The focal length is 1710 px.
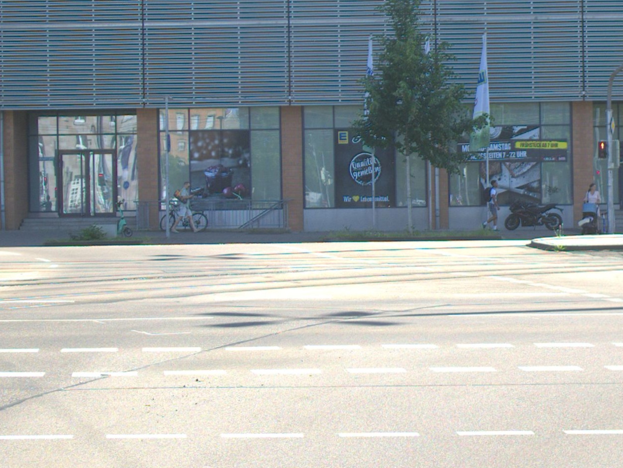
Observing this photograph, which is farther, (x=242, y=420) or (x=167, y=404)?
(x=167, y=404)

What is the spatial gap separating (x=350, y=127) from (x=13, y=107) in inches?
493

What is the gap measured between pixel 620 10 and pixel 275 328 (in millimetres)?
47487

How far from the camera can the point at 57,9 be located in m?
63.5

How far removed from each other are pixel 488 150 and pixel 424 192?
2.83m

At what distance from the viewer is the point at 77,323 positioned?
17978 mm

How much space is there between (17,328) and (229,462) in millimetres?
8140

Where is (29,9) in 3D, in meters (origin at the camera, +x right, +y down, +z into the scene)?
(-10.43, -8.24, 63.46)

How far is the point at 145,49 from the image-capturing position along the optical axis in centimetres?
6301

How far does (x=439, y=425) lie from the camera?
1069cm

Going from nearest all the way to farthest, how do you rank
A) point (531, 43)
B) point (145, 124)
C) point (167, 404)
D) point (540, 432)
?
point (540, 432), point (167, 404), point (531, 43), point (145, 124)

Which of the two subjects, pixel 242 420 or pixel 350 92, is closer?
pixel 242 420

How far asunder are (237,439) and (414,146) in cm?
4478

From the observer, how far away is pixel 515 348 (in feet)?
49.4

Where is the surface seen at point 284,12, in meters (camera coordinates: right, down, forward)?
(-0.98, -8.06, 62.58)

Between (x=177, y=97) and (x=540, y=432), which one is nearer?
(x=540, y=432)

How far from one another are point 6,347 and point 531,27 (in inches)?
1919

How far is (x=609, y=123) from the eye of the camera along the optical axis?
205 ft

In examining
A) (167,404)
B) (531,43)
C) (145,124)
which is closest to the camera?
(167,404)

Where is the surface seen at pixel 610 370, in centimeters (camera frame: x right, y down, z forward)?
(237, 107, 1347)

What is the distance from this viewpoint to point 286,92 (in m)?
62.6

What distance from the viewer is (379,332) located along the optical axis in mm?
16456

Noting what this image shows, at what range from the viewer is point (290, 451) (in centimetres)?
973
